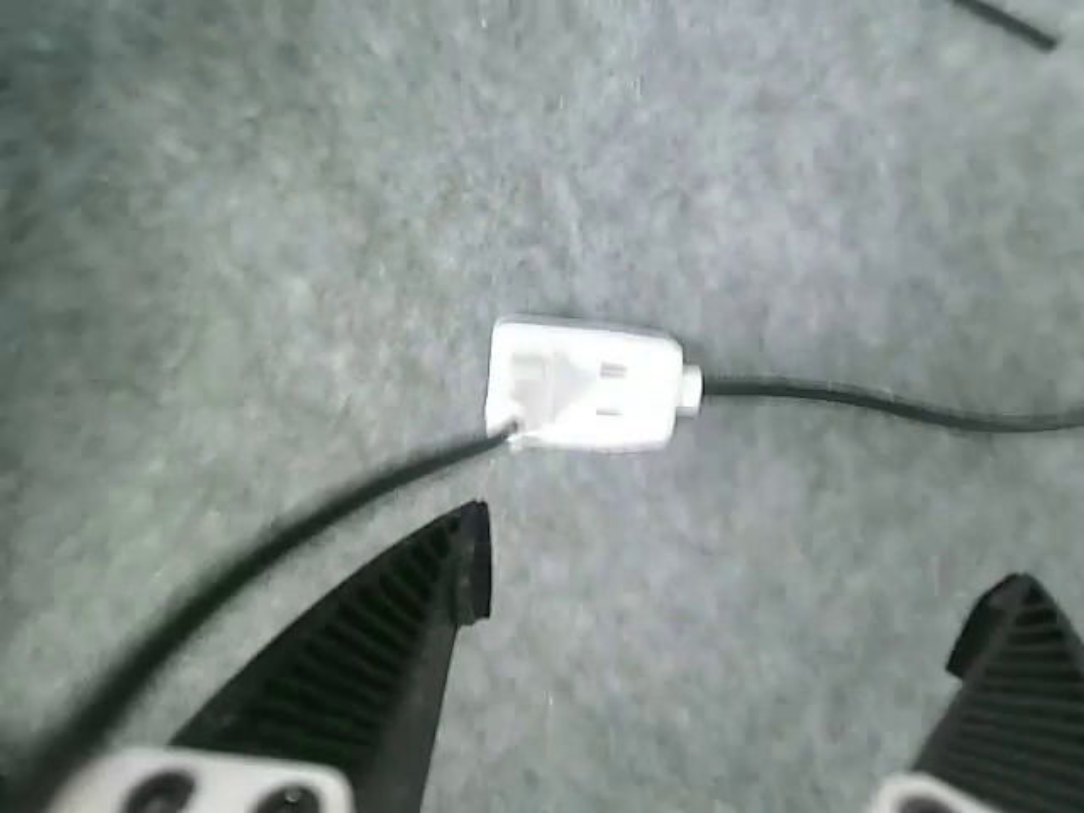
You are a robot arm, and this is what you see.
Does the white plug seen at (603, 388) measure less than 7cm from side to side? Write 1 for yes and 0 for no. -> 1
